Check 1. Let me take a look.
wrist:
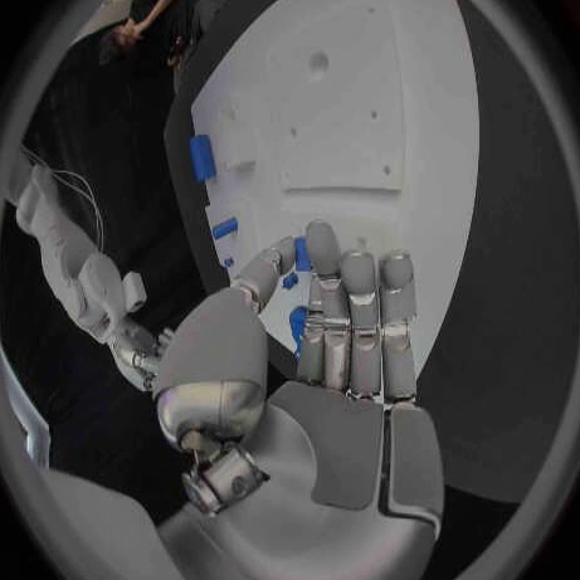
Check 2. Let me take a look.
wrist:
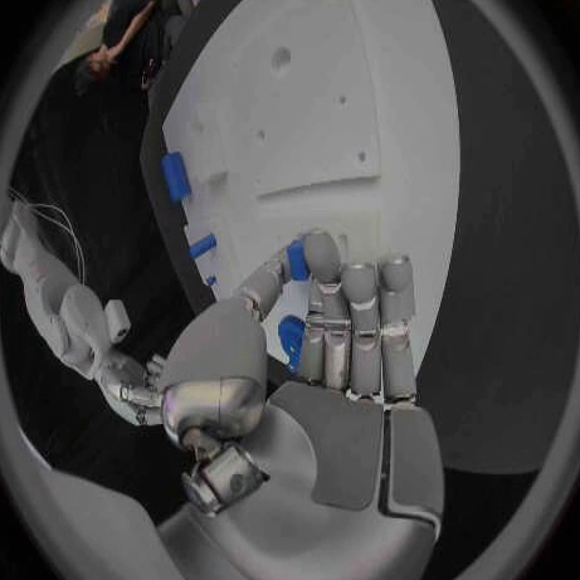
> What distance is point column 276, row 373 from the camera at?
0.342 m
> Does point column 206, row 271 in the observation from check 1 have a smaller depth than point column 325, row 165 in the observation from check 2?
No
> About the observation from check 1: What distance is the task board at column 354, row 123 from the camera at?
0.091 m
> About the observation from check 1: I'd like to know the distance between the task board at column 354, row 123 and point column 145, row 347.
0.337 m
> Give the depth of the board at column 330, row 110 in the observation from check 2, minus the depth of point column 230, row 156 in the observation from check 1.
-0.083 m
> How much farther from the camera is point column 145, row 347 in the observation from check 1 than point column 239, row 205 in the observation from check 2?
0.034 m
